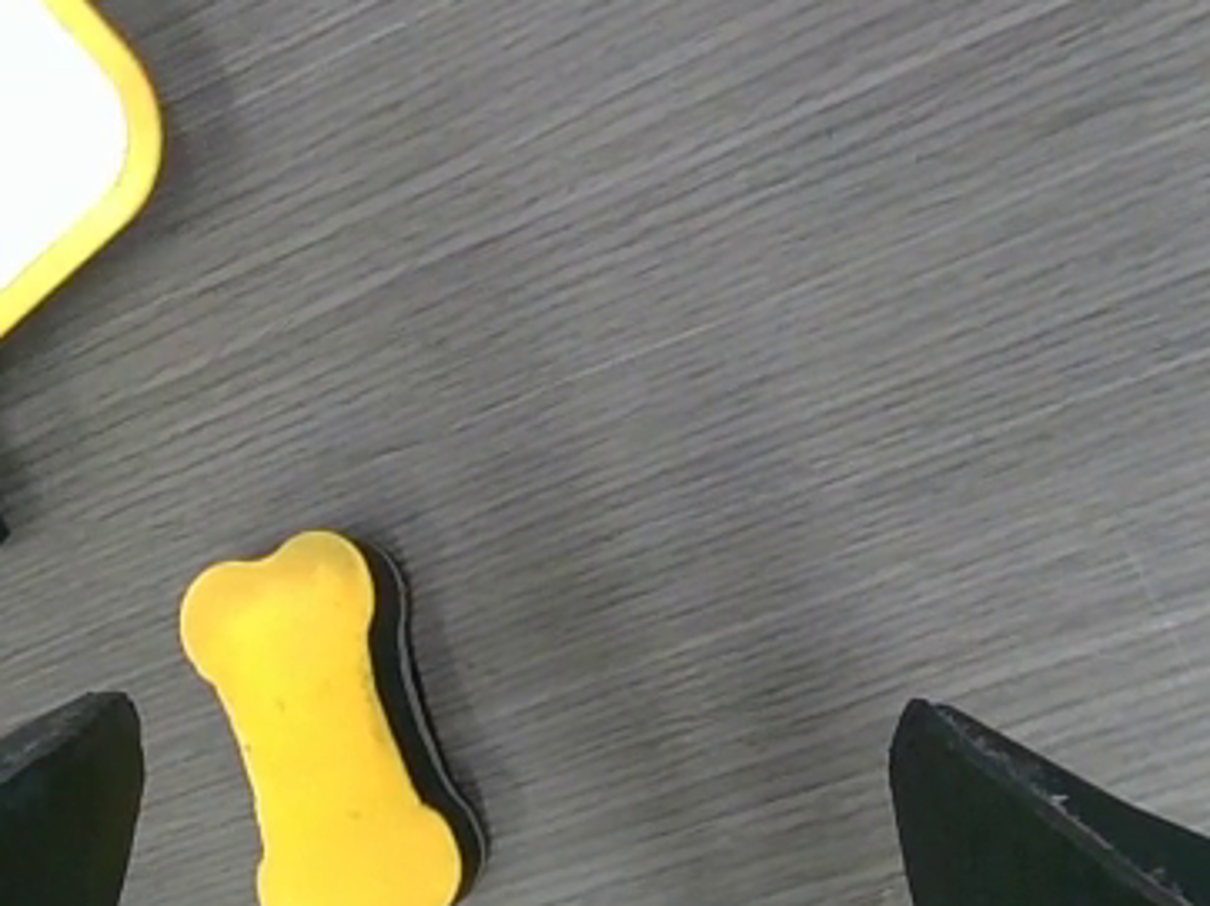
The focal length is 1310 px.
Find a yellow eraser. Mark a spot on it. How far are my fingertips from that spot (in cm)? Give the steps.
Where the fingertips would meet: at (508, 738), depth ≈ 14.9 cm
Yellow eraser: at (295, 633), depth ≈ 23.3 cm
Ahead = object depth - fingertip depth = 23.3 - 14.9 = 8.4 cm
Right of the fingertips ≈ -3.9 cm
Down from the fingertips ≈ -0.8 cm
Straight-line distance = sqrt(ahead^2 + right^2 + down^2) = sqrt(8.4^2 + (-3.9)^2 + (-0.8)^2) = 9.3 cm
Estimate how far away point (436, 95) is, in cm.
24.8
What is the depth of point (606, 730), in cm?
23.9
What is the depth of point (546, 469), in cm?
24.2
